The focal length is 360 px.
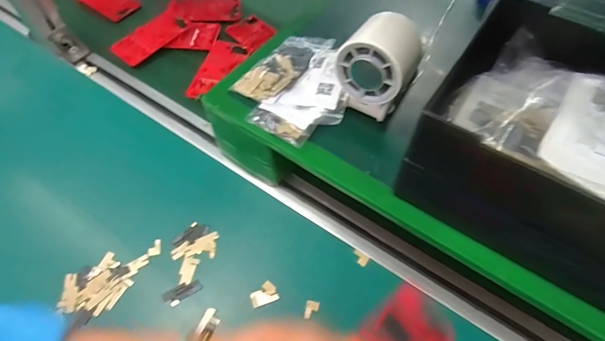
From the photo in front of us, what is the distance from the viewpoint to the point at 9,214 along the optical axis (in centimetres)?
101.6

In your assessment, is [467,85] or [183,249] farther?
[183,249]

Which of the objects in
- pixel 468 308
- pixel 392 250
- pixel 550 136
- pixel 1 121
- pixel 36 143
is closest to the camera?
pixel 550 136

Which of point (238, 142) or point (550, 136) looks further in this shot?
point (238, 142)

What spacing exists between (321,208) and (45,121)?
2.819 ft

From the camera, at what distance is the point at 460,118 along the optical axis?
0.922 feet

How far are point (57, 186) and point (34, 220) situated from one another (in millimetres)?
117

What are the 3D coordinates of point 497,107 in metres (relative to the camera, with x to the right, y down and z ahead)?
(0.149, -0.048, 0.278)

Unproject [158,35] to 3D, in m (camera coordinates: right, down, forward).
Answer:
(-0.229, -0.214, 0.576)

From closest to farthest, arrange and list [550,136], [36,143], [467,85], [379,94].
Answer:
[550,136]
[467,85]
[379,94]
[36,143]

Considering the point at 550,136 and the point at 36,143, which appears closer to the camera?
the point at 550,136

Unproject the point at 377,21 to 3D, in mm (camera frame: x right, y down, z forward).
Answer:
(65, -130, 318)

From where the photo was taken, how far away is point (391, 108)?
356 millimetres

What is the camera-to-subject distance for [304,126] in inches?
13.87

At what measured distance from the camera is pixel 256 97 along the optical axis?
379 mm

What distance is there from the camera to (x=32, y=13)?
529 millimetres

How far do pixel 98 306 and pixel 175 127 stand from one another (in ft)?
0.811

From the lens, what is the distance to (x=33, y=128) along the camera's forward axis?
93.8 centimetres

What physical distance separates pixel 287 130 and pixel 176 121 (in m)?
0.241

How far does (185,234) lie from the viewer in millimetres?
416

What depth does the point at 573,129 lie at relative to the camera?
24.0 cm

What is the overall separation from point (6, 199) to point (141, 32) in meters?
0.759

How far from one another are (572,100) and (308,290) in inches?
29.39
